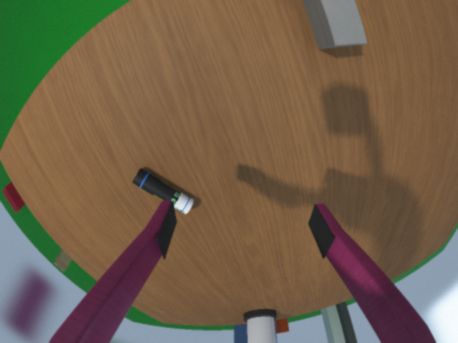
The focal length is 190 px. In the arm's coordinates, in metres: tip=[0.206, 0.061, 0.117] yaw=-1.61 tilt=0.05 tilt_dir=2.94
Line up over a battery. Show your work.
Battery: pixel (163, 190)
Going straight down, the gripper lands at: (240, 153)
Error right in the image ≈ -0.075 m
Error up in the image ≈ -0.035 m
Image right, in the arm's axes = (cos(yaw), sin(yaw)) = (cos(-1.61), sin(-1.61)) = (-0.039, -0.999)
Image up, in the arm's axes = (-sin(yaw), cos(yaw)) = (0.999, -0.039)
Move = error right · image right + error up · image up = -0.075 · (-0.039, -0.999) + (-0.035) · (0.999, -0.039) = (-0.032, 0.076) m
New position = tip + move = (0.206, 0.061) + (-0.032, 0.076) = (0.174, 0.137) m
Length of the move = √((-0.032)² + 0.076²) = 0.082 m
Lined up to begin with (within 0.02 m)? 0.082 ≥ 0.02, so no
